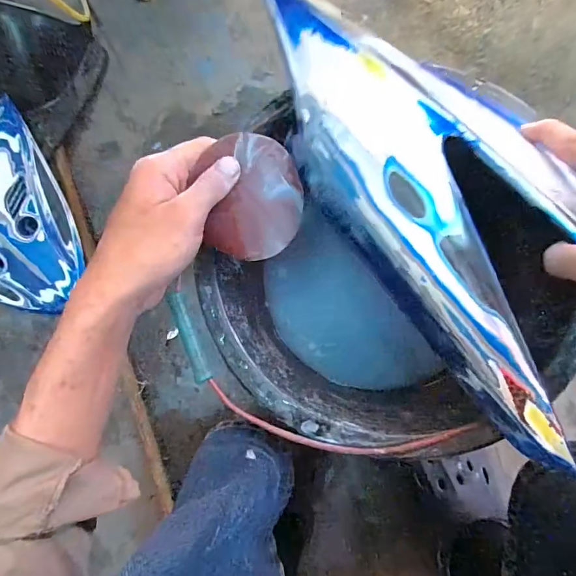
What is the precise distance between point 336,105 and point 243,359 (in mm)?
206

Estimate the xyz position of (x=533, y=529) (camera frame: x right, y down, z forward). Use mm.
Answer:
(194, 191, 320)

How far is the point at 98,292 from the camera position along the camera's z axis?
25.2 centimetres

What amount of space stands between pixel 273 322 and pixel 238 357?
13.9 centimetres

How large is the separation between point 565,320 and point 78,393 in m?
0.353

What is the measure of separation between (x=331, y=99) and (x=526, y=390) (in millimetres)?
240

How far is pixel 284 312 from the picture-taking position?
0.470 metres

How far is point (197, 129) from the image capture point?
2.112 feet

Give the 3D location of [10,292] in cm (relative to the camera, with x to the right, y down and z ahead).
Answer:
(-41.3, 0.6, 60.3)

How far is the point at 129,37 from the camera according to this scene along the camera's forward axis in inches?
27.35

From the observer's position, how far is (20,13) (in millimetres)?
625

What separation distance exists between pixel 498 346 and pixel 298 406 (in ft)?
0.493

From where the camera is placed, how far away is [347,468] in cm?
58.6

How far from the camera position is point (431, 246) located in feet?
0.891

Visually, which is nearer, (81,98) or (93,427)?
(93,427)

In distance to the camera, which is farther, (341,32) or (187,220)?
(341,32)

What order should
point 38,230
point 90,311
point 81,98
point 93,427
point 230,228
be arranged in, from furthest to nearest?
point 81,98 > point 38,230 > point 230,228 > point 93,427 > point 90,311

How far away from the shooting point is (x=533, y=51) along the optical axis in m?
0.615

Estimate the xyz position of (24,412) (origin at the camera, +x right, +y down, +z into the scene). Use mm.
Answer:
(-161, 76, 249)

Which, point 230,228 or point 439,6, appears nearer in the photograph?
point 230,228

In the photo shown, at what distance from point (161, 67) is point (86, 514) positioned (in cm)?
68.0

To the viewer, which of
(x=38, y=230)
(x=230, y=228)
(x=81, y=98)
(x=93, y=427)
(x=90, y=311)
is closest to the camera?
(x=90, y=311)

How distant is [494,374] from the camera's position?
0.265 m
